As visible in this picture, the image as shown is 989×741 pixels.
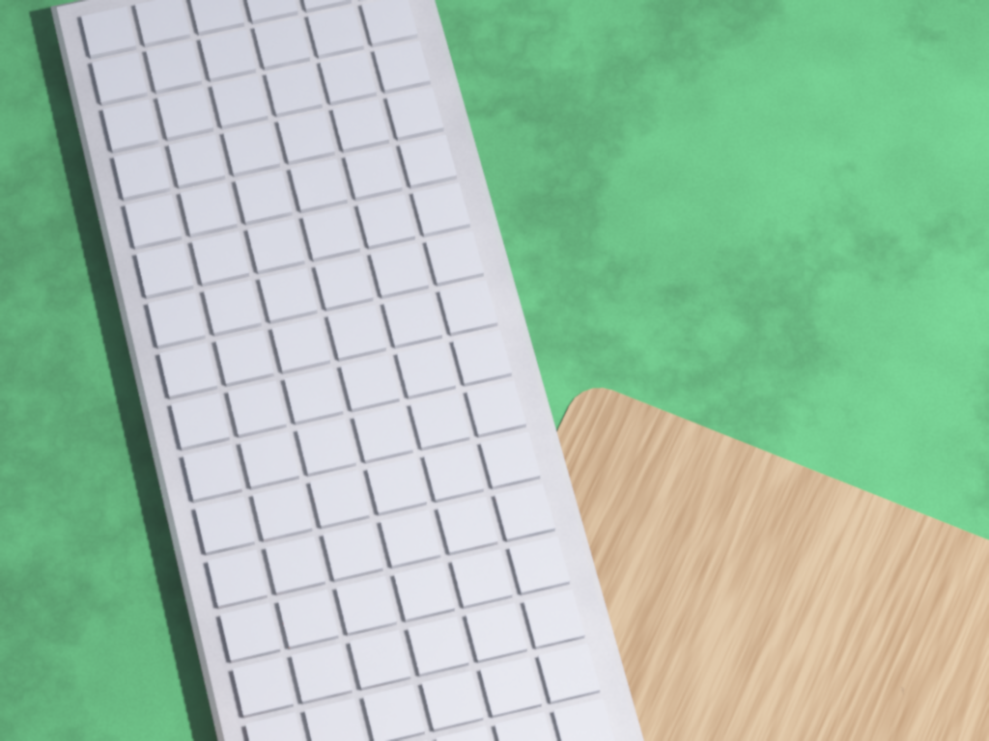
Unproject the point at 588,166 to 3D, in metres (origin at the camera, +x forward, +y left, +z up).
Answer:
(1.210, -0.032, 0.070)

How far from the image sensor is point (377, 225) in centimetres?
117.9

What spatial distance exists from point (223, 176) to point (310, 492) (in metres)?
0.120

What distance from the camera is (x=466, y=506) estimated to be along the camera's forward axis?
113.5 cm

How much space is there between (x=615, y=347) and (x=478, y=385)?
5.3 centimetres

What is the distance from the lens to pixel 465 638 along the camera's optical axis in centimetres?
111.9

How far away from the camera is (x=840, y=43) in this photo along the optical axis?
1.230 metres

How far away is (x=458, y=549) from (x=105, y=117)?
0.200 meters

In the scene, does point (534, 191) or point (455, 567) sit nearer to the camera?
point (455, 567)

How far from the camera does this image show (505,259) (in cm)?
117.8

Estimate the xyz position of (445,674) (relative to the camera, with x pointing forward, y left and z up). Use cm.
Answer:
(111.4, 1.5, -9.7)

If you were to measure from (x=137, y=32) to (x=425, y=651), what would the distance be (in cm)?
25.1

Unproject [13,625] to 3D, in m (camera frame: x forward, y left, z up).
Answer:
(1.138, 0.156, -0.083)

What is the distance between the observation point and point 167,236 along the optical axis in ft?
3.861

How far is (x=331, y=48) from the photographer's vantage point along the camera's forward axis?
1208 millimetres

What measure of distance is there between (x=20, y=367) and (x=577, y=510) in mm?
195

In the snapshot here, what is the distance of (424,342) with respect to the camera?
1.163 m

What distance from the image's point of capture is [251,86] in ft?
3.942

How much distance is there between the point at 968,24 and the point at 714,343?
15.5 cm
